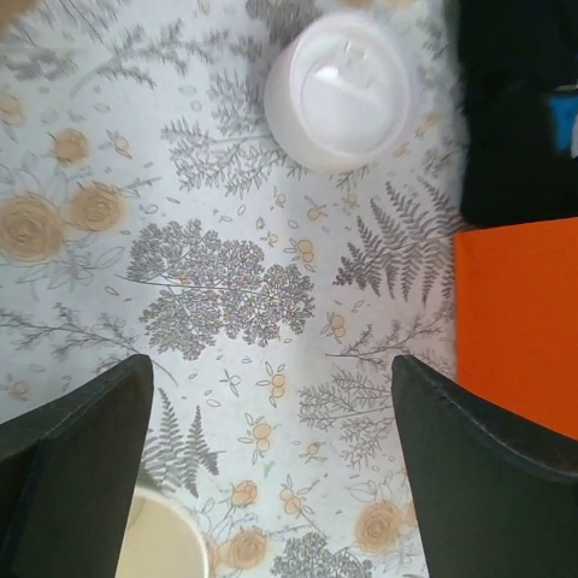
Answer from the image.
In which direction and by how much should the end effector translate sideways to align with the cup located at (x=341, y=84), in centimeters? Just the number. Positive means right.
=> +4.0
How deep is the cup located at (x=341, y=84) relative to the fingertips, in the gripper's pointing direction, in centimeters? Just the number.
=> 23.1
